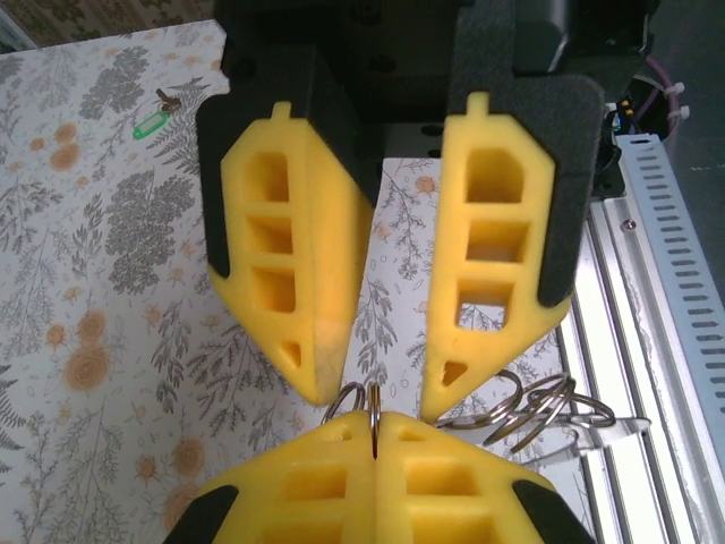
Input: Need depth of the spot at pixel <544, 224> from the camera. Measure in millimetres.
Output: Approx. 78 millimeters
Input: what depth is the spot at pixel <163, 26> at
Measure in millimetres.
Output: Approx. 682 millimeters
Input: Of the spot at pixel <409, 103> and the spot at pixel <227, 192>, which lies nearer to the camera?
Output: The spot at pixel <227, 192>
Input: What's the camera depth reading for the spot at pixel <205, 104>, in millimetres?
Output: Approx. 93 millimeters
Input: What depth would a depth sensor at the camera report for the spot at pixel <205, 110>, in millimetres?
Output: Approx. 93 millimeters
